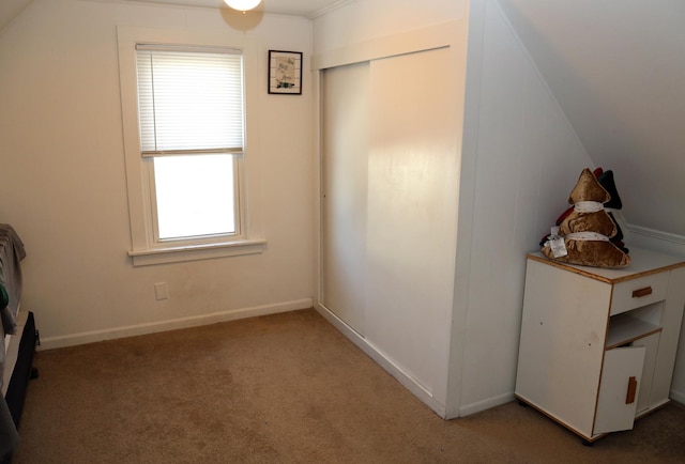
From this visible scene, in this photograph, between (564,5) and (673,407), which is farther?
(673,407)

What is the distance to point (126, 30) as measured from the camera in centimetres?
324

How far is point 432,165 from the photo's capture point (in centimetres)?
260

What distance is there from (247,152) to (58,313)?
162cm

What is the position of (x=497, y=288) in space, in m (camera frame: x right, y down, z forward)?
(0.78, 0.28, 2.65)

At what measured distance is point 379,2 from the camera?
290cm

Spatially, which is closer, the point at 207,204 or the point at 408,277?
the point at 408,277

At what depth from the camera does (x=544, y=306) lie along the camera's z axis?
2.61m

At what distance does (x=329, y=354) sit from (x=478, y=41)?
2056mm

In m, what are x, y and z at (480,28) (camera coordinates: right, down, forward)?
(0.60, -0.89, 2.30)

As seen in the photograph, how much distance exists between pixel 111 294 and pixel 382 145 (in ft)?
6.74

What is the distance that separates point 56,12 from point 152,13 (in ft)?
1.76

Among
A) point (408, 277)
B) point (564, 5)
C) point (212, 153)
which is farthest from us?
point (212, 153)

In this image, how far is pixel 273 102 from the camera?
3.74 m

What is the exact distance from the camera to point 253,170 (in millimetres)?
3766

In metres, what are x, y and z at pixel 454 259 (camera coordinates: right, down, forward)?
(0.53, 0.13, 2.49)

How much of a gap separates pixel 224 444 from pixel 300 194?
6.50 ft

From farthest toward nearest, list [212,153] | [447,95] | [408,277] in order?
[212,153] → [408,277] → [447,95]

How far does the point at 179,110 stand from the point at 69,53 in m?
0.70

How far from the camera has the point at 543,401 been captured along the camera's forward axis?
2664 millimetres

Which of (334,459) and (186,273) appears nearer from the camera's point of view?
(334,459)

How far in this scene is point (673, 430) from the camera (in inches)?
102

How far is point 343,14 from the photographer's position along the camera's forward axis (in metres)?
3.30
